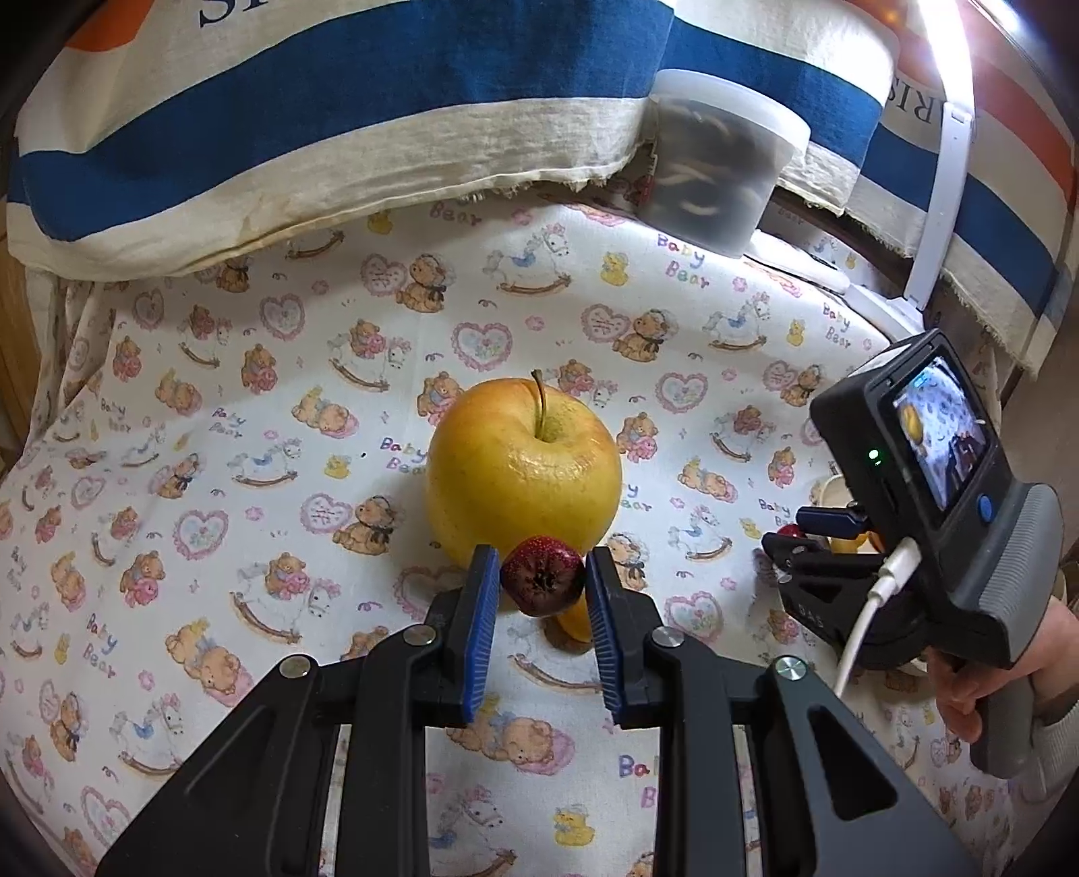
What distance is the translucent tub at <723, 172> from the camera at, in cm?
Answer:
18.1 cm
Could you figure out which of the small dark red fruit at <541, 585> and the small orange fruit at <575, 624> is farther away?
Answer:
The small orange fruit
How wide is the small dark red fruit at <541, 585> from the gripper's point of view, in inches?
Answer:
1.0 in
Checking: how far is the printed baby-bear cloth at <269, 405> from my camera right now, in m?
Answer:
0.236 m
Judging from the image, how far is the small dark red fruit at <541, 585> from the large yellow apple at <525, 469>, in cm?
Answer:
4.6 cm
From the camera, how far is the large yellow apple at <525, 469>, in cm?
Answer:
15.1 cm
